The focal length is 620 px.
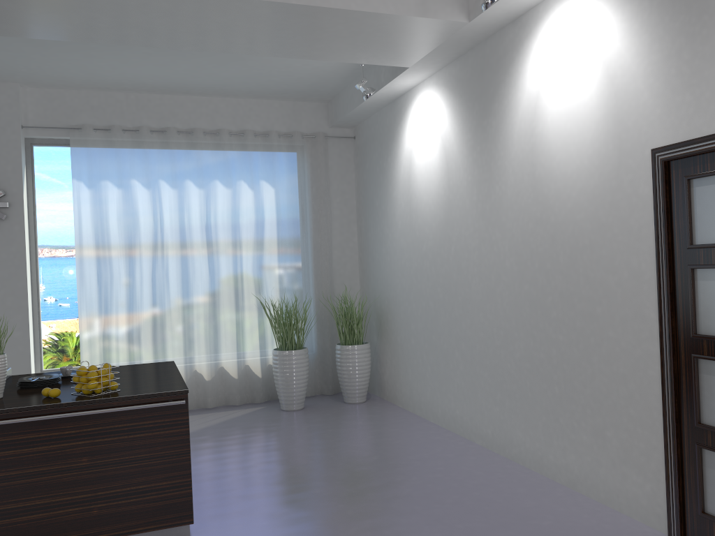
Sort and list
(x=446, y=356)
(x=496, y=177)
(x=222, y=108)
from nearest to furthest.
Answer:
(x=496, y=177)
(x=446, y=356)
(x=222, y=108)

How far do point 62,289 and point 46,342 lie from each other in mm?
569

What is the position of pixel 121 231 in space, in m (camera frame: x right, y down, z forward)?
(-2.50, -0.39, 6.56)

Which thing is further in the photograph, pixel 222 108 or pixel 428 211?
pixel 222 108

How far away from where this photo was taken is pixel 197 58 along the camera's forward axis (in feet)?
18.8

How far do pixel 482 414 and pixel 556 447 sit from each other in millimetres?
926

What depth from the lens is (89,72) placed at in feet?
19.7

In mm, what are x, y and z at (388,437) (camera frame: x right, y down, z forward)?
(273, 1485, 5431)

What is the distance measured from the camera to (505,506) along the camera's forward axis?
3.79 meters

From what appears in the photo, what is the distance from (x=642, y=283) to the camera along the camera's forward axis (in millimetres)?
3396

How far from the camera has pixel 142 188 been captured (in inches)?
262

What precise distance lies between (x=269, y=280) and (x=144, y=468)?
386cm

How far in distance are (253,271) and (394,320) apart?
67.6 inches

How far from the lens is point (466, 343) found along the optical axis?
5205mm

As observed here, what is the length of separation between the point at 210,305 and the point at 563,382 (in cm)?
412

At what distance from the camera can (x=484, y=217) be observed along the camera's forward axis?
4.86 m

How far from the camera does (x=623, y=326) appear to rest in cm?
353

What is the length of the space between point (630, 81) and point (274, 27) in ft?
7.77

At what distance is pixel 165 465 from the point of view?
11.3 ft

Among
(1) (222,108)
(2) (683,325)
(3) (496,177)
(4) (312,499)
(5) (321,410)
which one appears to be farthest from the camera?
(1) (222,108)

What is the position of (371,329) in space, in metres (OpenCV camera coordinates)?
(0.17, 0.72, 7.26)

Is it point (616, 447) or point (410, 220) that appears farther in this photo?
point (410, 220)

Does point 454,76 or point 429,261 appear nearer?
point 454,76
